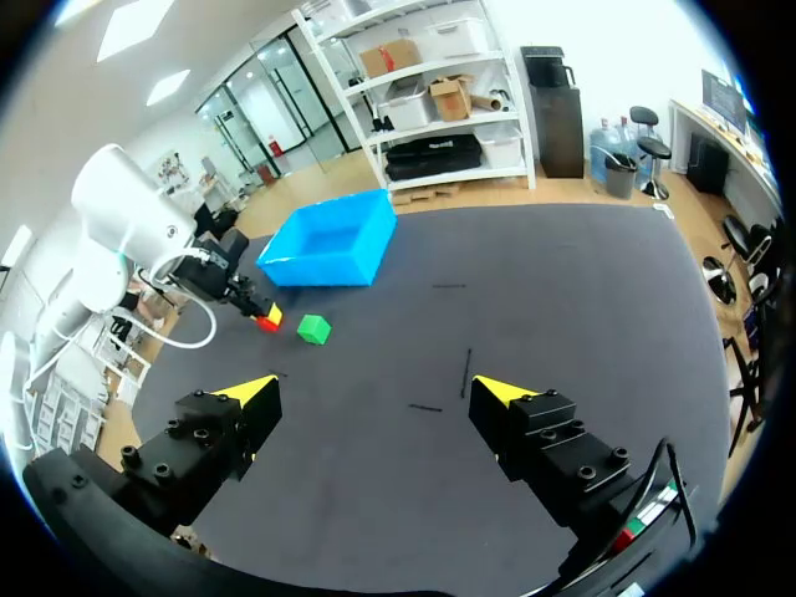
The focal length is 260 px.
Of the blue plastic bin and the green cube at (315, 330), the blue plastic bin is taller.
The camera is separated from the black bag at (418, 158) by 68.1 inches.
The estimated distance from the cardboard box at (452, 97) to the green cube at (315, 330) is 59.6 inches.
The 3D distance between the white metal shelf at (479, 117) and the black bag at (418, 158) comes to 22.8 inches.
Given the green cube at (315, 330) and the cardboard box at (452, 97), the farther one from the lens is the cardboard box.
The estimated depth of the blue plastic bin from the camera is 20.2 inches.
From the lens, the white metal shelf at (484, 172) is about 62.2 inches away.
